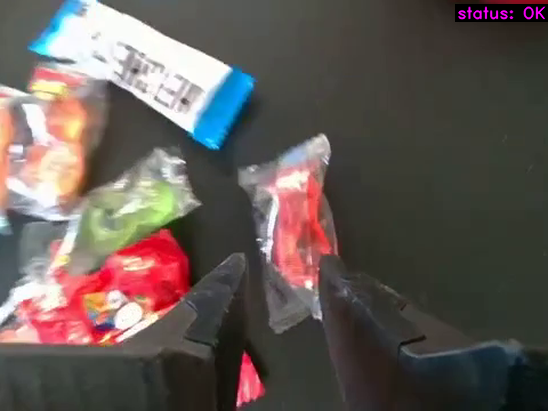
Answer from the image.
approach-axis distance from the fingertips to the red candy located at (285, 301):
32 mm
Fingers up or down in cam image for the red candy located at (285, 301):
Down
